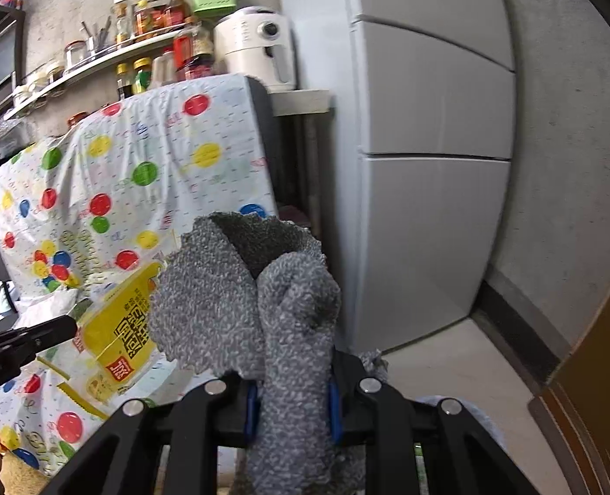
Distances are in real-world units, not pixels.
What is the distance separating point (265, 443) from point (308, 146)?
58.4 centimetres

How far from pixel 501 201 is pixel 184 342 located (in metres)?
0.84

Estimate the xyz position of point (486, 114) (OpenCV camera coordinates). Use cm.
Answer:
(43.4, -32.8, 47.8)

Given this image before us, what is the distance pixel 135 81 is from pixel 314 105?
0.59 m

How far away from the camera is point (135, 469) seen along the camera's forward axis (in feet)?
0.12

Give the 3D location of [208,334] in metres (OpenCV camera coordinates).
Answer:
(-0.037, 0.033, 0.094)

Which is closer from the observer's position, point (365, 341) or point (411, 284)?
point (411, 284)

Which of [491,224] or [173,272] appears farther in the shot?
[491,224]

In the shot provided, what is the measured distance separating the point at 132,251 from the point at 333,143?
494mm

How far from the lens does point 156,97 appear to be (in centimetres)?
38.7

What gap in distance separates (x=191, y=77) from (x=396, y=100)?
493mm

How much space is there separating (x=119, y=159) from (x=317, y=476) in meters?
0.52

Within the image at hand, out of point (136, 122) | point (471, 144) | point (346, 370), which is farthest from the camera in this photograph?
point (471, 144)

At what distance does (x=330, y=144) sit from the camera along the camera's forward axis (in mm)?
609

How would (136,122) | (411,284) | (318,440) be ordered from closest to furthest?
(318,440) → (136,122) → (411,284)

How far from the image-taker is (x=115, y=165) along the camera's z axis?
38.1cm

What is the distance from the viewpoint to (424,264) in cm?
63.5

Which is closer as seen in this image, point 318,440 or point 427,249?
point 318,440

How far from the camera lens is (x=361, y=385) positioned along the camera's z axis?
0.07 m

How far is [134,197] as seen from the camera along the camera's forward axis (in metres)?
0.41

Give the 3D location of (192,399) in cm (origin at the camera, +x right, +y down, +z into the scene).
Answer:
(-3.3, 4.4, 6.5)

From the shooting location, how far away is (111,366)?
167 mm

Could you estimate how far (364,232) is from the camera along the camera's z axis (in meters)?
0.55
